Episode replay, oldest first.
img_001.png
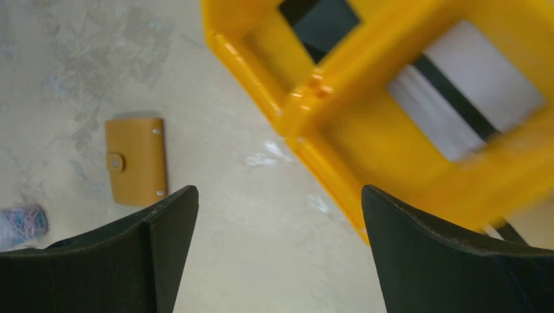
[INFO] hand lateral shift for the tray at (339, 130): right 2.2 inches
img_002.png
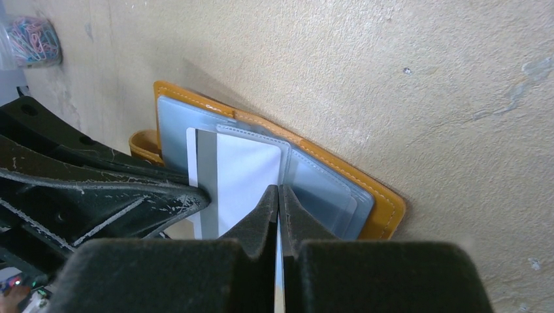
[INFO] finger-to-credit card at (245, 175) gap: 0.8 inches
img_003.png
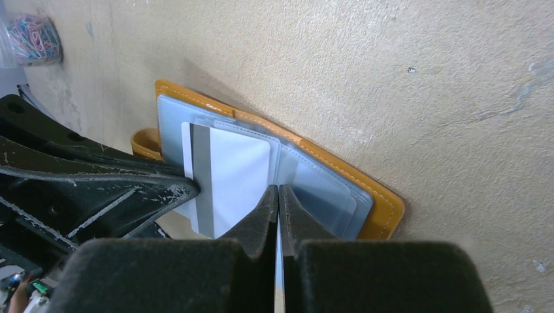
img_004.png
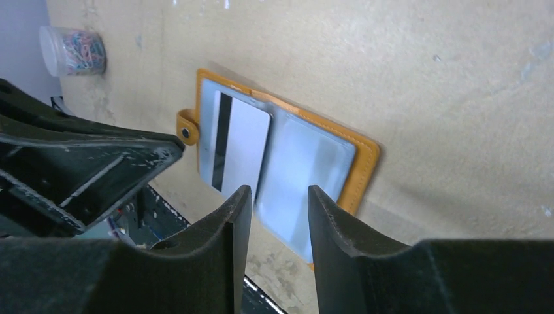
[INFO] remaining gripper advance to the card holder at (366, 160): 0.7 inches
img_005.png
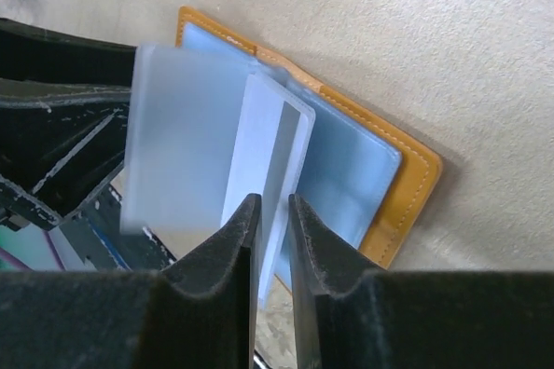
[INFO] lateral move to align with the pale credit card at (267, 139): left 0.1 inches
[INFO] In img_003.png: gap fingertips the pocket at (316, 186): 0.9 inches
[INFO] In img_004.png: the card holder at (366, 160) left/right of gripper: right
